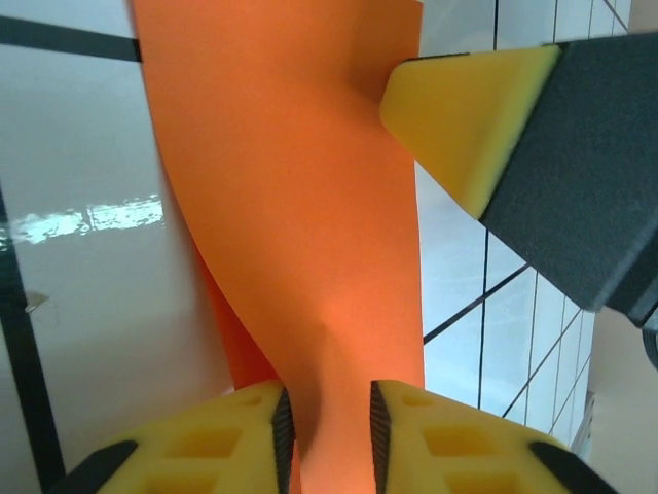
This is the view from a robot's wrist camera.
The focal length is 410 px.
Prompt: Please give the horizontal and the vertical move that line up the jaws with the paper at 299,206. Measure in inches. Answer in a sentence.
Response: Jog 0.3 inches left and 1.4 inches up.

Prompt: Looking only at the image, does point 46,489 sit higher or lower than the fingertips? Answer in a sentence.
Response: Point 46,489 is lower in the image.

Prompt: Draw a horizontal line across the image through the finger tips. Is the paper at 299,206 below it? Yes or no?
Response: No.

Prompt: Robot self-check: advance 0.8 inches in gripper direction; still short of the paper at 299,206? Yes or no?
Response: Yes.

